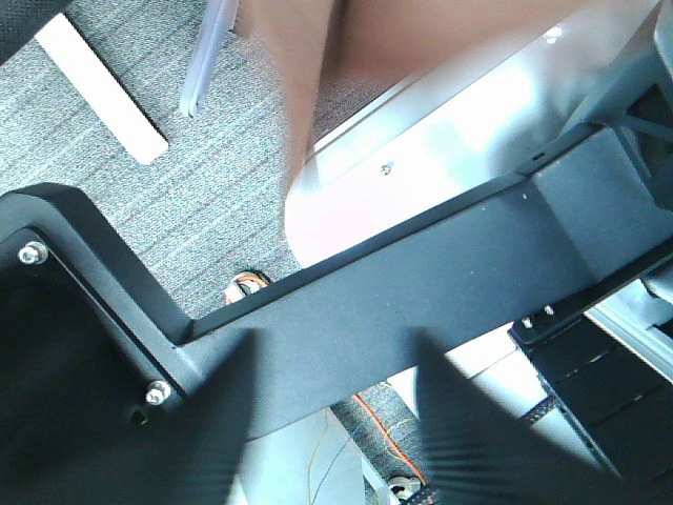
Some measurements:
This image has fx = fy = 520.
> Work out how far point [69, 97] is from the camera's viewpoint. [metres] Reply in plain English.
Along the camera's viewing axis, point [69, 97] is 0.972 metres out.
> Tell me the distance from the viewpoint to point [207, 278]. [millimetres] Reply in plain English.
The depth of point [207, 278] is 1070 millimetres.
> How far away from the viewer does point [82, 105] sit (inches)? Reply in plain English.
The distance between the lens and point [82, 105] is 38.4 inches.
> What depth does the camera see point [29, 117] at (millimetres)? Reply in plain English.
Point [29, 117] appears at a camera distance of 986 millimetres.
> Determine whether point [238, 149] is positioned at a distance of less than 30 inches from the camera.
No
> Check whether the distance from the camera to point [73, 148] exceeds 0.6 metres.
Yes
